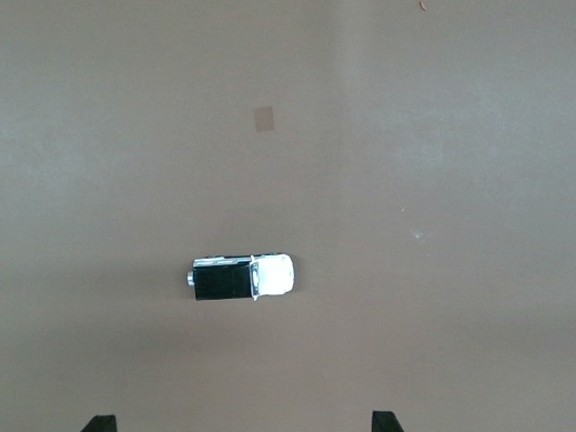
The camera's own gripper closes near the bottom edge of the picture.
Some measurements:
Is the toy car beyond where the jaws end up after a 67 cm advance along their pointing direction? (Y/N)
N
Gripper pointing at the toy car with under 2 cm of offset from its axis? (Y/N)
Y
